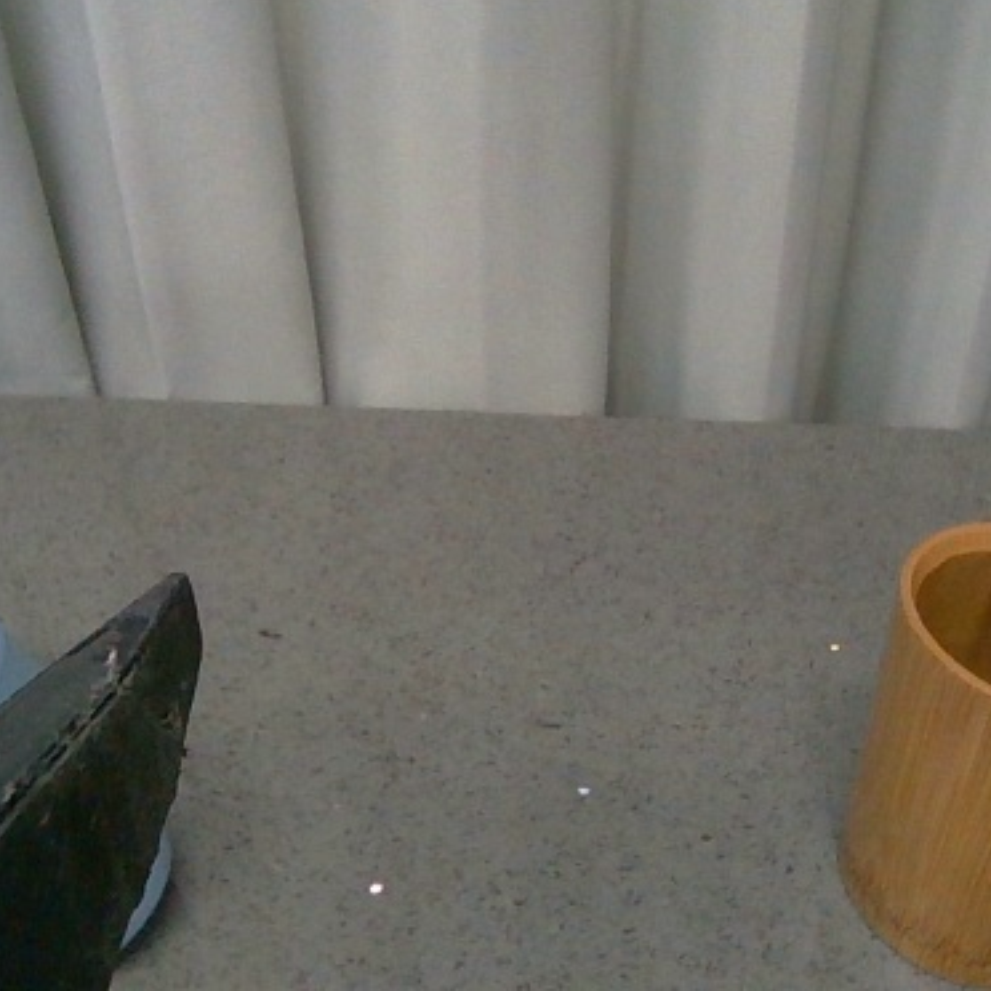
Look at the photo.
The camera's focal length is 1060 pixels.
Q: How should the jaws travel relative to themselves to get to the round bamboo holder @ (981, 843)?
A: 0.126 m right, then 0.209 m down, then 0.123 m forward
